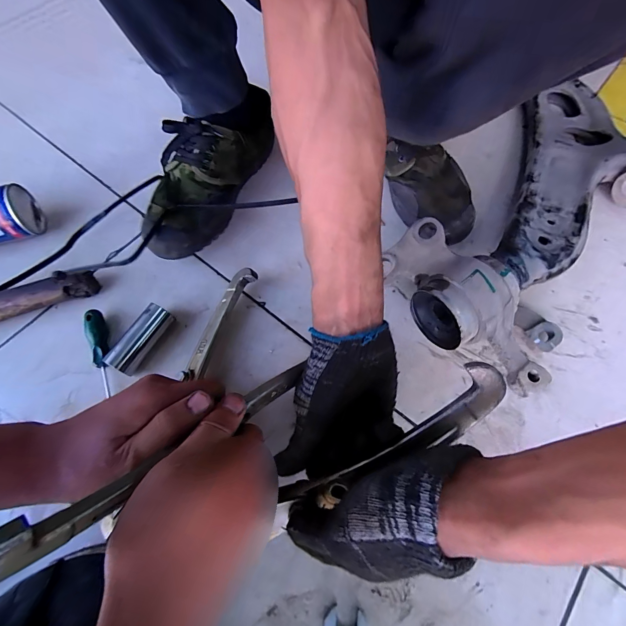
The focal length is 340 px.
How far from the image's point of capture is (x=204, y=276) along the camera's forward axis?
43.3cm

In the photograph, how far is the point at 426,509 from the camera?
0.175m

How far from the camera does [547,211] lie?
0.423m

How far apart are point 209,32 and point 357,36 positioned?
0.532ft

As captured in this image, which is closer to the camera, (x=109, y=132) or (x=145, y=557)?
(x=145, y=557)

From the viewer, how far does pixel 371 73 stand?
0.261m

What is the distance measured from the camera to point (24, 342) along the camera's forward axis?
0.401 m

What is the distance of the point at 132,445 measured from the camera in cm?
21.5

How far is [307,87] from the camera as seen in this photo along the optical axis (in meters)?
0.250

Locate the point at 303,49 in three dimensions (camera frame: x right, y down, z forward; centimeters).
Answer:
(-0.7, -19.0, 24.1)

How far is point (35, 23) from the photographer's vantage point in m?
0.634

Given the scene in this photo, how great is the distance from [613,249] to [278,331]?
452mm

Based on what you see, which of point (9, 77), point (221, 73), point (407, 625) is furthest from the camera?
point (9, 77)

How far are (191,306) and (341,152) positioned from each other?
0.860ft

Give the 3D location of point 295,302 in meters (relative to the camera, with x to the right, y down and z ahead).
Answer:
(-0.022, -0.013, 0.416)

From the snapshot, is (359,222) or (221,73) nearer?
(359,222)

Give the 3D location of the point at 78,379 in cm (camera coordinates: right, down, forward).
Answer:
(-26.5, 7.5, 37.9)

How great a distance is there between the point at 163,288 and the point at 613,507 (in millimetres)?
441

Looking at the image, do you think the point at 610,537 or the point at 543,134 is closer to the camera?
the point at 610,537

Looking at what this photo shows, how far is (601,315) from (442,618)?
37.1 cm

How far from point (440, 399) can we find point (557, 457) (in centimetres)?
20.0

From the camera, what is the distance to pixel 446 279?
0.329 metres

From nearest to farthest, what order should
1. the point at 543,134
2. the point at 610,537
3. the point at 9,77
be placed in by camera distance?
the point at 610,537, the point at 543,134, the point at 9,77
